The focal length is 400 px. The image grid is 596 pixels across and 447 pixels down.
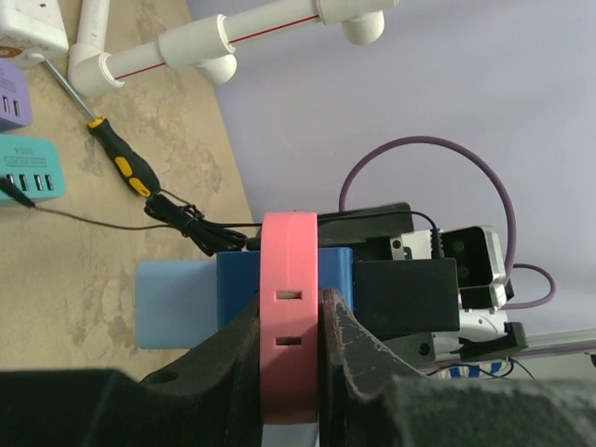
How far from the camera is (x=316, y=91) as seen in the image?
73.3cm

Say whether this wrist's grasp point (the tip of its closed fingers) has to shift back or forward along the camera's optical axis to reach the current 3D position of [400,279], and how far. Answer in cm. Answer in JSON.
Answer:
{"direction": "forward", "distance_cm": 7.4}

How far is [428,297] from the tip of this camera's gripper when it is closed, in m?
0.103

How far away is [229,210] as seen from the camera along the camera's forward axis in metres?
0.701

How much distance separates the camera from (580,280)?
0.716 m

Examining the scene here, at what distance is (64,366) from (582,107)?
798 mm

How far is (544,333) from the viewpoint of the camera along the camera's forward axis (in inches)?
29.93

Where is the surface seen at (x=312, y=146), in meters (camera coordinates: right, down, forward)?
(0.029, -0.146, 0.764)

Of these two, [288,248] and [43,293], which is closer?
[288,248]

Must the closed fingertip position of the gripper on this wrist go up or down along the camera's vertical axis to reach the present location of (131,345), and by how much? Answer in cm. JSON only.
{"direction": "down", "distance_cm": 10.1}

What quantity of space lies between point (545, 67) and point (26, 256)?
75.2 centimetres

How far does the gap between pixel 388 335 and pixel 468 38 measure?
61.0 centimetres

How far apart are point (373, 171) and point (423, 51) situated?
223 mm

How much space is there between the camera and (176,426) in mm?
44

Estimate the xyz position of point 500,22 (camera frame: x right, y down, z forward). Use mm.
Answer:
(331, -328, 632)

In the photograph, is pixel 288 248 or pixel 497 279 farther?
pixel 497 279

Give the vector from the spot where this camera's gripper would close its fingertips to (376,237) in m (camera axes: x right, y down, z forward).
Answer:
(0.050, -0.017, 0.110)

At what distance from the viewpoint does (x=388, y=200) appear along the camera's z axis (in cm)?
75.7

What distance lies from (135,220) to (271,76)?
408mm

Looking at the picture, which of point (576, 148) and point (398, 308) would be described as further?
point (576, 148)

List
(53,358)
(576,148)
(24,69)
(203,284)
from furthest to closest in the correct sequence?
(576,148), (24,69), (53,358), (203,284)

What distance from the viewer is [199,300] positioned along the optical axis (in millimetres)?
168

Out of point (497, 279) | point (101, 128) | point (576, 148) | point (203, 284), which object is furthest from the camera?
point (576, 148)

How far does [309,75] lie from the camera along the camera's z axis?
2.387 feet

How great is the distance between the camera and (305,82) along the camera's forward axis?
2.403 feet

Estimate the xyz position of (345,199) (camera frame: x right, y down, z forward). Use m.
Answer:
(0.092, -0.046, 0.773)

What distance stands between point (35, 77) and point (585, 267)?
86.9 cm
